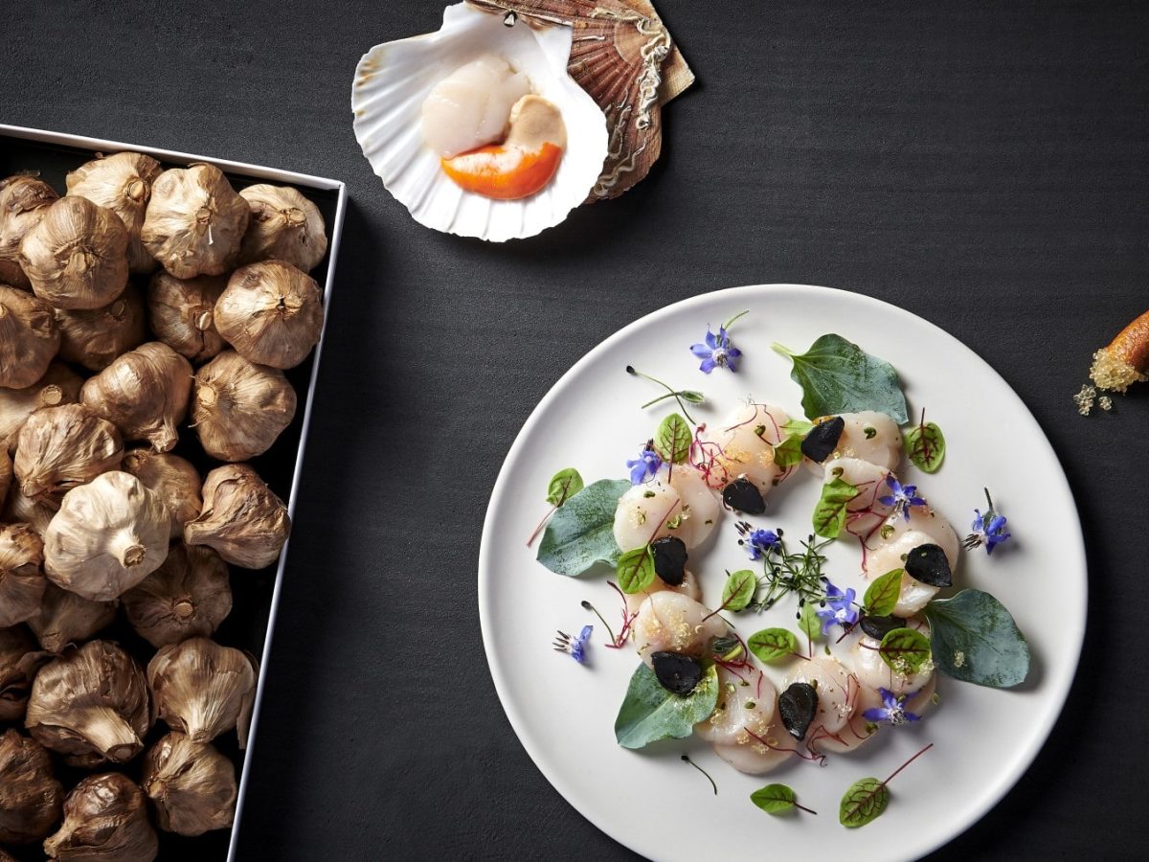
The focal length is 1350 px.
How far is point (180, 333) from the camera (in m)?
0.59
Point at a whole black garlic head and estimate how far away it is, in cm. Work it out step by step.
Position in the image: (91, 706)
Endpoints: (36, 740), (143, 670)
Apparent size = √((143 − 36)² + (740 − 670)²) = 128 px
Physical size ≈ 5.3 cm
Depth = focal length × physical size ÷ apparent size = 1350 × 5.3 ÷ 128 = 55.9 cm
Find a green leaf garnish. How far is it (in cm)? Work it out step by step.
Position in the image: (844, 379)
Endpoints: (771, 346), (904, 401)
Apparent size = √((904 − 771)² + (401 − 346)²) = 144 px
Physical size ≈ 6.5 cm
Depth = focal length × physical size ÷ apparent size = 1350 × 6.5 ÷ 144 = 60.9 cm
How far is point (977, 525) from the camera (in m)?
0.61
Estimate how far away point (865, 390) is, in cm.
61.1
